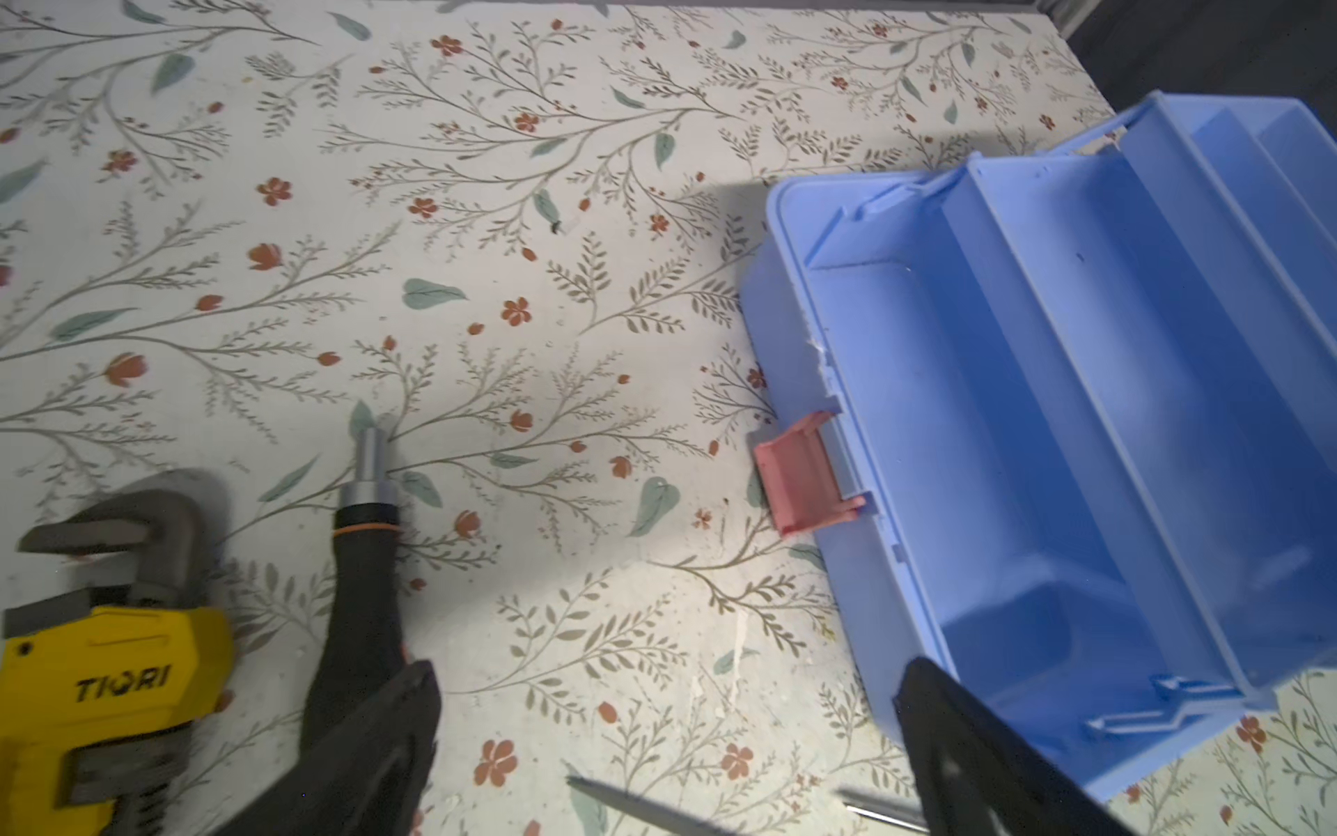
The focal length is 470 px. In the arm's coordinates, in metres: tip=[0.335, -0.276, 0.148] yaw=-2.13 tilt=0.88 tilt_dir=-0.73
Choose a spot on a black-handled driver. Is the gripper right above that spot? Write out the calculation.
Black-handled driver: at (363, 579)
Where the gripper would land: (606, 655)
Offset right in the image: about -0.100 m
Offset up in the image: about 0.027 m
Image right, in the arm's axes = (cos(yaw), sin(yaw)) = (cos(-2.13), sin(-2.13)) = (-0.531, -0.848)
Image up, in the arm's axes = (-sin(yaw), cos(yaw)) = (0.848, -0.531)
Move = offset right * image right + offset up * image up = -0.100 * (-0.531, -0.848) + 0.027 * (0.848, -0.531) = (0.076, 0.070) m
New position = tip + move = (0.335, -0.276) + (0.076, 0.070) = (0.411, -0.206) m
Distance to move = sqrt(0.076^2 + 0.070^2) = 0.103 m
Lined up (within 0.02 m)? 0.103 >= 0.02, so no
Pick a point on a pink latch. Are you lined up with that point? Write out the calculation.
Pink latch: at (803, 474)
Where the gripper would land: (606, 655)
Offset right in the image: about 0.091 m
Offset up in the image: about 0.076 m
Image right, in the arm's axes = (cos(yaw), sin(yaw)) = (cos(-2.13), sin(-2.13)) = (-0.531, -0.848)
Image up, in the arm's axes = (-sin(yaw), cos(yaw)) = (0.848, -0.531)
Move = offset right * image right + offset up * image up = 0.091 * (-0.531, -0.848) + 0.076 * (0.848, -0.531) = (0.016, -0.118) m
New position = tip + move = (0.335, -0.276) + (0.016, -0.118) = (0.351, -0.394) m
Distance to move = sqrt(0.016^2 + (-0.118)^2) = 0.119 m
Lined up (within 0.02 m)? 0.119 >= 0.02, so no
